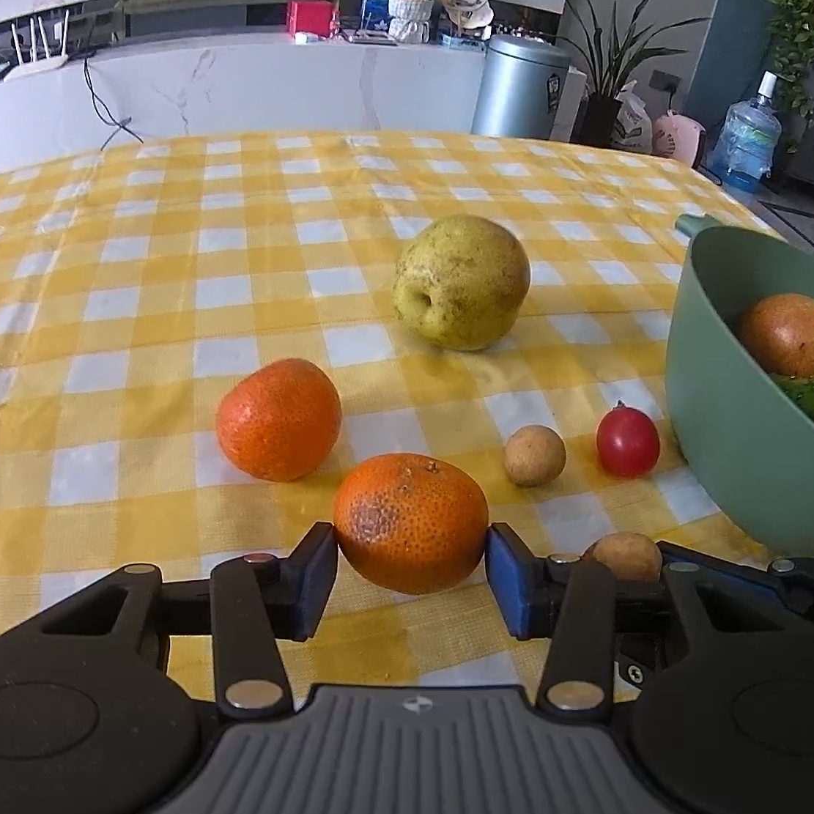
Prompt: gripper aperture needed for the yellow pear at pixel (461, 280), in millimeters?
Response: Best guess: 58 millimeters.

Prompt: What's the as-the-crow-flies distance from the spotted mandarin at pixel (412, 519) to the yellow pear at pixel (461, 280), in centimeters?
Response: I'd say 11.9 centimeters.

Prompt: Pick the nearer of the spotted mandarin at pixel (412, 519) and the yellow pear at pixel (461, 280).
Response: I'd say the spotted mandarin.

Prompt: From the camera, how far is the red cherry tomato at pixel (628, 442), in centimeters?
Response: That's 21.2 centimeters.

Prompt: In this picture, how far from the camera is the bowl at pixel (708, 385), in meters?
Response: Close to 0.186 meters.

